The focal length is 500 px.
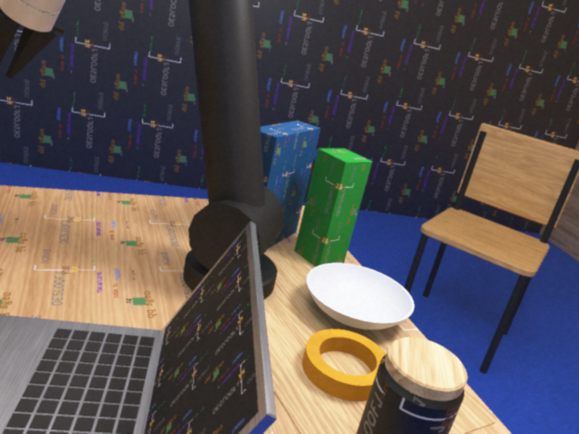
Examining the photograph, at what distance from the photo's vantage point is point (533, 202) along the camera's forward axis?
2.05 m

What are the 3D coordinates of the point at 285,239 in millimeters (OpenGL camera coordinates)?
(-7, -45, -991)

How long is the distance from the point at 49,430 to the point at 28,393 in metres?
0.05

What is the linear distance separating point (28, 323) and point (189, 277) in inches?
8.65

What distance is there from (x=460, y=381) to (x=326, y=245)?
0.45 m

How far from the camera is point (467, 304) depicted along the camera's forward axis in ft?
7.93

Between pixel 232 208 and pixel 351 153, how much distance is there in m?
0.29

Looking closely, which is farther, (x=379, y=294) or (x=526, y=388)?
(x=526, y=388)

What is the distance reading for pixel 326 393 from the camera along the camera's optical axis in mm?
604

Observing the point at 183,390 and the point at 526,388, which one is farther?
the point at 526,388

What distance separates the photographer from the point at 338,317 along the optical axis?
0.71 metres

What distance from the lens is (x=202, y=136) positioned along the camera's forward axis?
705 mm

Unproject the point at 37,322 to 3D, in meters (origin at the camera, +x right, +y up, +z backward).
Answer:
(-0.297, -0.125, -0.603)

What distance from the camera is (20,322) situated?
1.960 ft

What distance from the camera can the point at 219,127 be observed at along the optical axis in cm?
67.8

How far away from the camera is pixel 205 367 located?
445mm

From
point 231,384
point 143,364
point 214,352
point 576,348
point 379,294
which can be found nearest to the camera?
point 231,384
